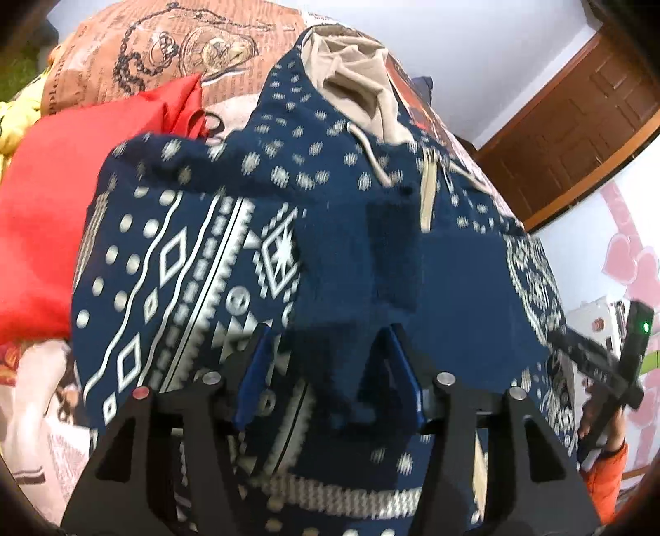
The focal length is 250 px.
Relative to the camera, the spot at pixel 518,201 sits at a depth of 1452 mm.
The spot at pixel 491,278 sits 192 mm from the camera.
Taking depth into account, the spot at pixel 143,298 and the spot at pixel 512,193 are 2092 mm apart.
